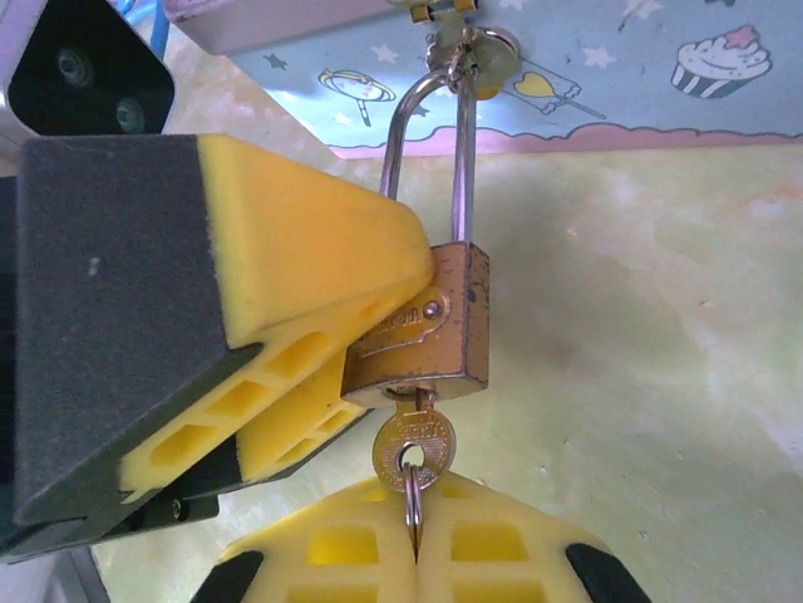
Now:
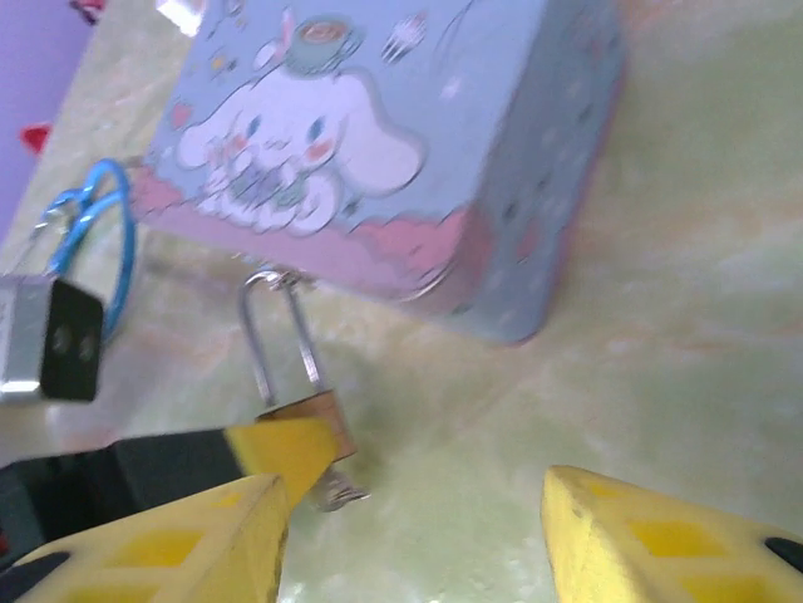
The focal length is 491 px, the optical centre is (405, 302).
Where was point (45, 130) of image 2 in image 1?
out of view
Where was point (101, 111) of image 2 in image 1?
out of view
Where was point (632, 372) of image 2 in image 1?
[783, 246]
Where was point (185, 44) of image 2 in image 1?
out of view
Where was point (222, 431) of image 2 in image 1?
moved
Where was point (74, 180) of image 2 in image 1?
out of view
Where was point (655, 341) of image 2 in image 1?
out of view
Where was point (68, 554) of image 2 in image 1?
on the gripper
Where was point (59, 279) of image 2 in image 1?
moved
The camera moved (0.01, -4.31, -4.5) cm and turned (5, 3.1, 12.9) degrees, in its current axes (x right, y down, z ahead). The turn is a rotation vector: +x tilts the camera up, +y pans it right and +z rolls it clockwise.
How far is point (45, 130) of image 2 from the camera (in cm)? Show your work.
Same point in image 1: out of view, so can't triangulate
Depth by eye ~ 58.1 cm
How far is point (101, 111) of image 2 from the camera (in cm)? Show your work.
Same point in image 1: out of view, so can't triangulate
Depth by eye ~ 46.5 cm
